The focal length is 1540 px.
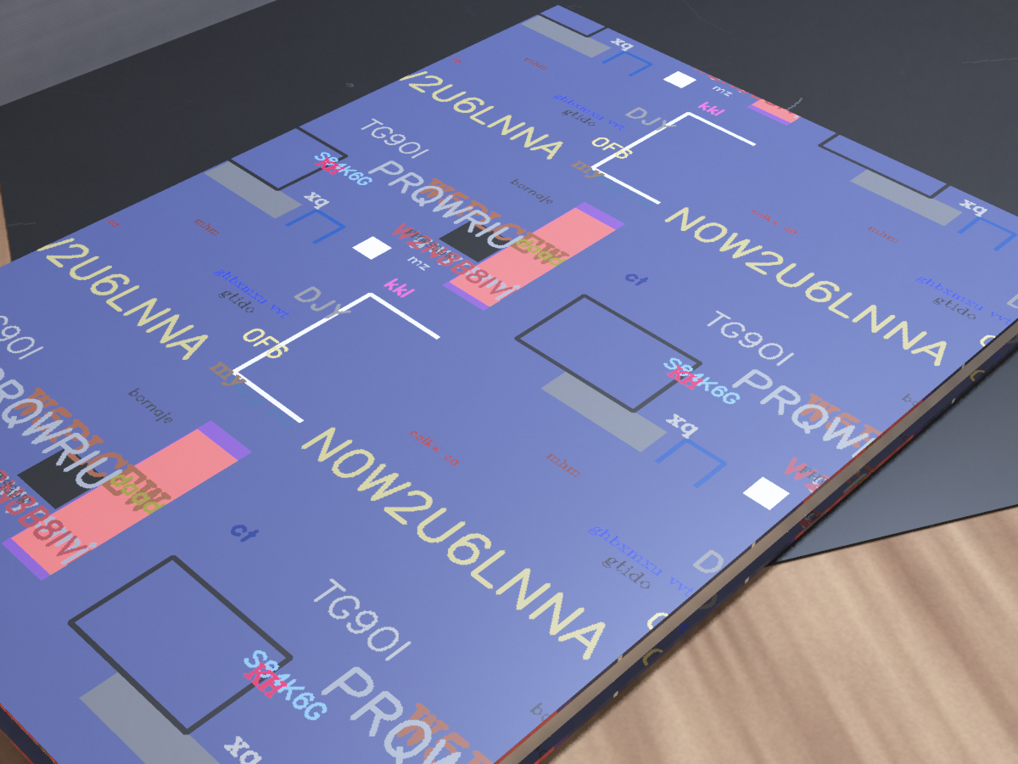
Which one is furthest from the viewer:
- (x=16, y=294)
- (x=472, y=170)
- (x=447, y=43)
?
(x=447, y=43)

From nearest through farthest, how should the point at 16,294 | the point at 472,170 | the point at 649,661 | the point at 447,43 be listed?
the point at 649,661 → the point at 16,294 → the point at 472,170 → the point at 447,43

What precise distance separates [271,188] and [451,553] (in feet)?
0.339

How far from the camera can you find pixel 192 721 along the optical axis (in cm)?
20.4

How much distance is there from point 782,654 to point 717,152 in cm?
12.4

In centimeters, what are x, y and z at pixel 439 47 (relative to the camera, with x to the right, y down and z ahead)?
(-1.6, -7.9, 36.4)

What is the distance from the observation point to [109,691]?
208mm

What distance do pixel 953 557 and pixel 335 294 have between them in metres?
0.115

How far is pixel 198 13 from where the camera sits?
0.365 metres

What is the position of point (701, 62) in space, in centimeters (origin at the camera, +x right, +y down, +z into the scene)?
(4.5, -7.5, 36.2)

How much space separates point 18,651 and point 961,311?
17.0 centimetres

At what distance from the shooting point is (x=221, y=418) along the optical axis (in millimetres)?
250

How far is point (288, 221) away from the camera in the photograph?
293 mm

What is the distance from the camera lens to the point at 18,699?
20.6cm

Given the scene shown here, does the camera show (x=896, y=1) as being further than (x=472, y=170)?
Yes

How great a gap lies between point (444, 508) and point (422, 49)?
0.161 metres

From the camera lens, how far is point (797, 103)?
34.9cm

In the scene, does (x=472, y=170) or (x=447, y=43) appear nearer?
(x=472, y=170)

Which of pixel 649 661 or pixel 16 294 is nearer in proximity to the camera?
pixel 649 661

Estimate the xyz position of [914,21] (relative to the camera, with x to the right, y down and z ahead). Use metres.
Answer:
(0.100, -0.089, 0.381)

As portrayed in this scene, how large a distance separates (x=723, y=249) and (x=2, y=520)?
13.8 cm

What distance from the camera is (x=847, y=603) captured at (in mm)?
236

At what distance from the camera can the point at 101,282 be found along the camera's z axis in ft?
0.907
